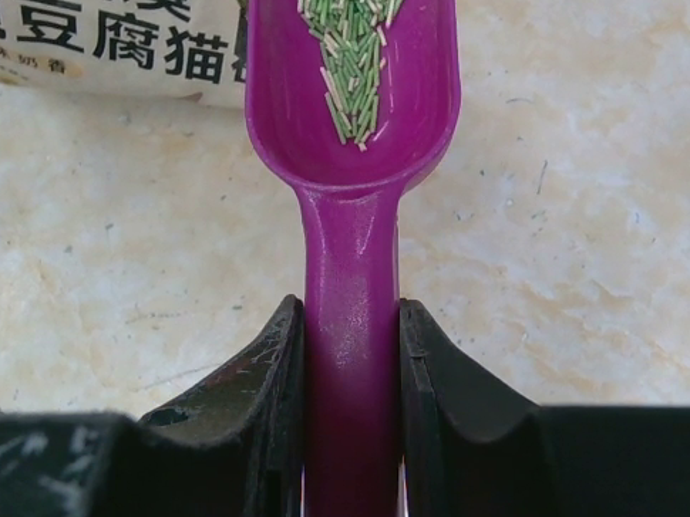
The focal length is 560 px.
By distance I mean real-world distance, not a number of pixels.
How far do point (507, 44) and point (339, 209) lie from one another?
0.968 ft

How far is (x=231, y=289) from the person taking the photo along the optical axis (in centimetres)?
34.1

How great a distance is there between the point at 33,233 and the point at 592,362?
34.8 centimetres

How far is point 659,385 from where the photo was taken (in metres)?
0.32

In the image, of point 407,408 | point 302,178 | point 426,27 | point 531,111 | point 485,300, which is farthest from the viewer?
point 531,111

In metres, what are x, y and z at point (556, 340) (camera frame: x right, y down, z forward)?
(0.128, 0.049, 0.330)

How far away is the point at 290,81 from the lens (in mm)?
166

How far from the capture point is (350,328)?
5.10 inches

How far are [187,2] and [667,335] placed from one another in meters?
0.32

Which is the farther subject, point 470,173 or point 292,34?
point 470,173

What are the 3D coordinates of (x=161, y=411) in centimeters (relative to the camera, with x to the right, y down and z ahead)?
(-2.5, 2.1, 7.9)

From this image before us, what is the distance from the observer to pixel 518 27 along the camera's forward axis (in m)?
0.37

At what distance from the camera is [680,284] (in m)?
0.34

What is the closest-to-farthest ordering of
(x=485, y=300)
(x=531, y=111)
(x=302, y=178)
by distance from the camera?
(x=302, y=178) < (x=485, y=300) < (x=531, y=111)

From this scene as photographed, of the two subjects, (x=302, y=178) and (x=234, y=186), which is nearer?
(x=302, y=178)

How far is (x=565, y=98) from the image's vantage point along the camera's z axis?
36.2 cm

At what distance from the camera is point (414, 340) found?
112 mm

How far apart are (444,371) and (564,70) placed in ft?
1.10

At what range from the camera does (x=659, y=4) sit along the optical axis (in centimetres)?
37.5

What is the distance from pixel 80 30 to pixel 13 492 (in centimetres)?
26.8

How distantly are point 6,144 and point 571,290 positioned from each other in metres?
0.37

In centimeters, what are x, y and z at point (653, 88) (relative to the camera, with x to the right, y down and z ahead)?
(21.1, -11.6, 36.2)

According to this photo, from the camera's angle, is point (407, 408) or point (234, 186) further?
point (234, 186)
